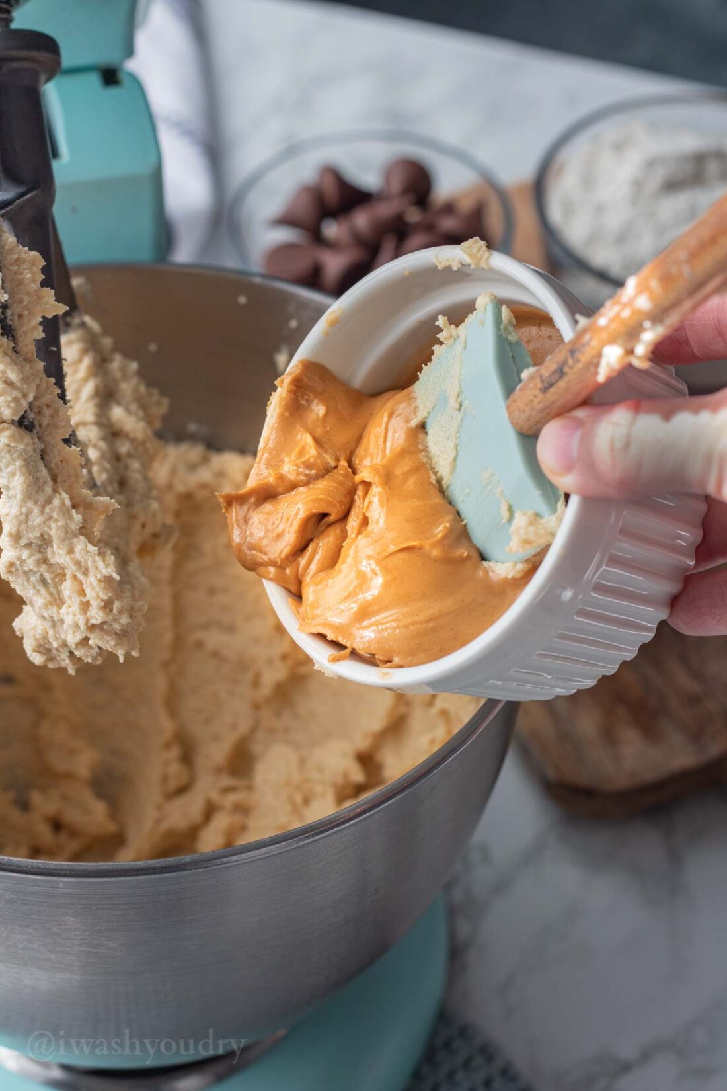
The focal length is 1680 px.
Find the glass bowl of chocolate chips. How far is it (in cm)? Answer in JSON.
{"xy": [361, 205], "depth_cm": 66.2}
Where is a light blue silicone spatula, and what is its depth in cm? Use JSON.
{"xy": [482, 430], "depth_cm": 35.8}
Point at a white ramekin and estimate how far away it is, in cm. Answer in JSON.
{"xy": [591, 538], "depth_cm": 33.0}
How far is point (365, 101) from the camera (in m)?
0.748
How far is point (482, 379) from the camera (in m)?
0.357
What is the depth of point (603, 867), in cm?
51.1
